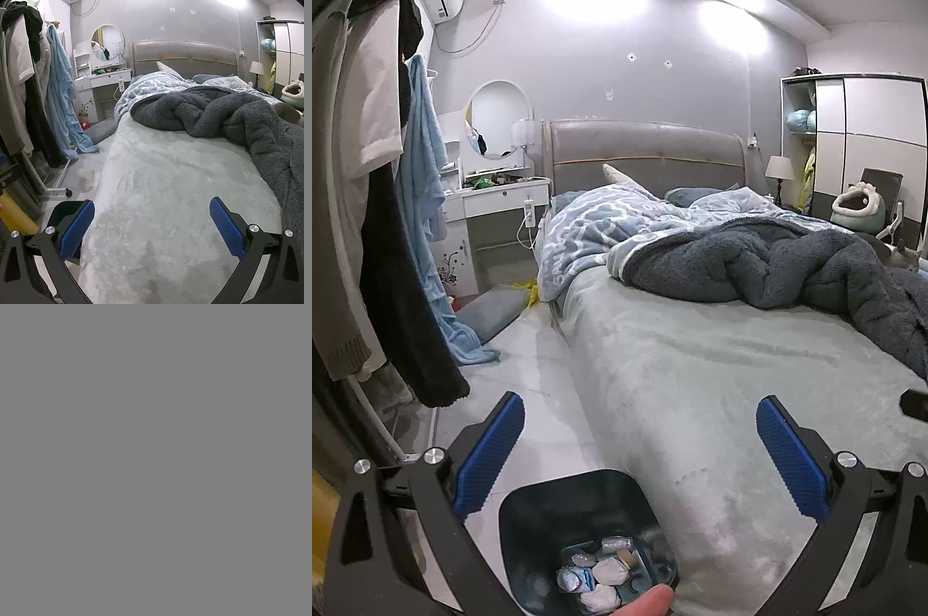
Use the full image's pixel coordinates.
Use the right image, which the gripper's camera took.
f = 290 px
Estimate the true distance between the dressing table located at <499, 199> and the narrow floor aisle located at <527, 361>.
about 89.0 cm
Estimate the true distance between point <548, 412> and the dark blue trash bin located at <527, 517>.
about 51.4 cm
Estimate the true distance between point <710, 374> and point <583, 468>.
about 52.3 cm
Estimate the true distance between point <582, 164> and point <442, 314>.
about 114.7 cm
